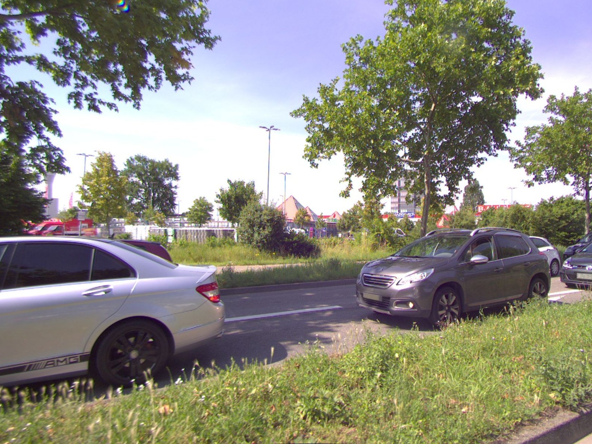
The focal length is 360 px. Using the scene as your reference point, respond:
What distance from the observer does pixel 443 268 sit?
18.1 feet

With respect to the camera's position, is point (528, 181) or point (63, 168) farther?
point (528, 181)

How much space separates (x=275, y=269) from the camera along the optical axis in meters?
12.0

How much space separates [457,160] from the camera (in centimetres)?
1756

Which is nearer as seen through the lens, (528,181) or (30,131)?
(30,131)

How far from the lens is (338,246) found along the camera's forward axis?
23164mm

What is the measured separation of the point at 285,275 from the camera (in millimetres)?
10750

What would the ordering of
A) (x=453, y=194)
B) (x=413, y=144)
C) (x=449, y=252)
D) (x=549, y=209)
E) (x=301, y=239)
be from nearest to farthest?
(x=449, y=252), (x=413, y=144), (x=453, y=194), (x=301, y=239), (x=549, y=209)

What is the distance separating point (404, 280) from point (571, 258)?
7.24m

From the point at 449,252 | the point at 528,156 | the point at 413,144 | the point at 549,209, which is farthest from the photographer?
the point at 549,209

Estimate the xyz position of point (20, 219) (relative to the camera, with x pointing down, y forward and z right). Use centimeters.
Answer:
(-10, 1650, -1202)

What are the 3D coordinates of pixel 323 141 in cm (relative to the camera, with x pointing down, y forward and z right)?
(-293, 1381, 108)

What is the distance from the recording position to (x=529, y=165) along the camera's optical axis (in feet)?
72.6

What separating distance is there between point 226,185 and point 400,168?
26439 mm

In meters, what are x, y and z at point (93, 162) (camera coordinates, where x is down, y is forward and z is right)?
(-3.61, 23.77, -12.81)

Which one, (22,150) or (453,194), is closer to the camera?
(22,150)

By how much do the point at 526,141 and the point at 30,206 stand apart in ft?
95.7

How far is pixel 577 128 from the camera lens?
19.9 metres

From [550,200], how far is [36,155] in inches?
1636

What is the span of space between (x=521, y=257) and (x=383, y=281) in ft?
9.67

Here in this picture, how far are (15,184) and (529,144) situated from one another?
93.4ft

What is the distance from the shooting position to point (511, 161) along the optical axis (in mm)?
25142

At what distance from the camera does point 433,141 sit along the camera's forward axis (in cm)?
1459
